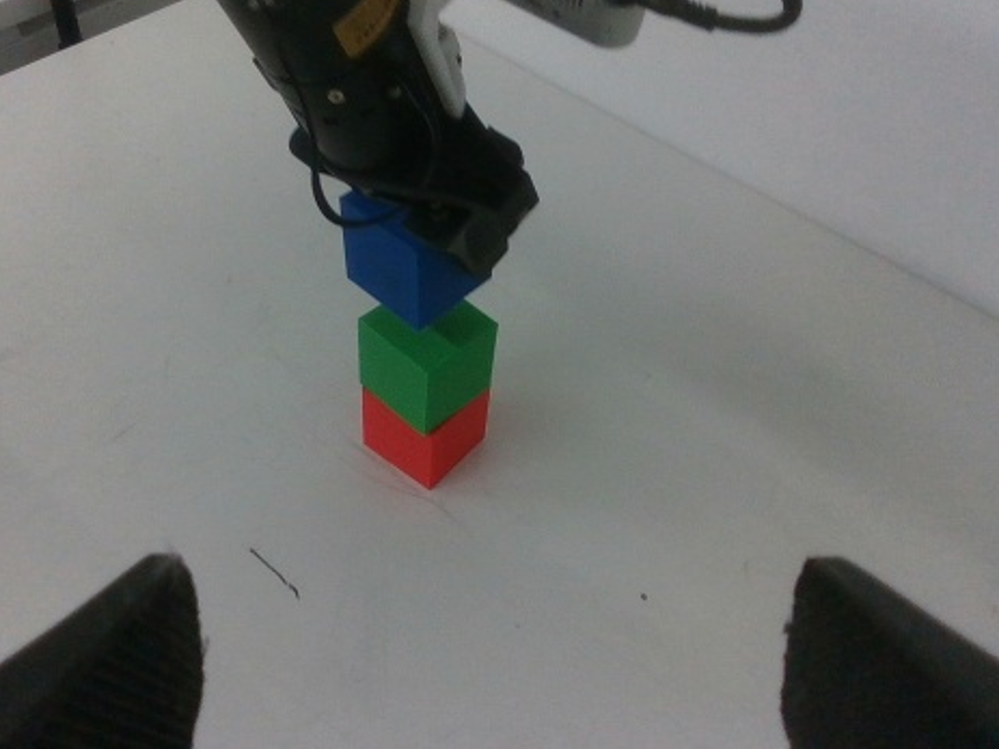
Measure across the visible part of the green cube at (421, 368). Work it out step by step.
Actual span: about 6.8 cm
Edges: (360, 372), (491, 365)
Apparent span = sqrt((491 - 360)^2 + (372 - 365)^2) = 131 px
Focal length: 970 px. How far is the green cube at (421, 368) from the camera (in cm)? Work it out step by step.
Depth = focal length * actual span / apparent span = 970 * 6.8 / 131 = 50.4 cm
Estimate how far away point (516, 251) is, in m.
0.673
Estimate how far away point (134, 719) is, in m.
0.095
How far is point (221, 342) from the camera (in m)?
0.605
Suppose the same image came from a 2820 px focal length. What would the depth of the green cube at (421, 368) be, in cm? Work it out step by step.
Depth = focal length * actual span / apparent span = 2820 * 6.8 / 131 = 146.4 cm
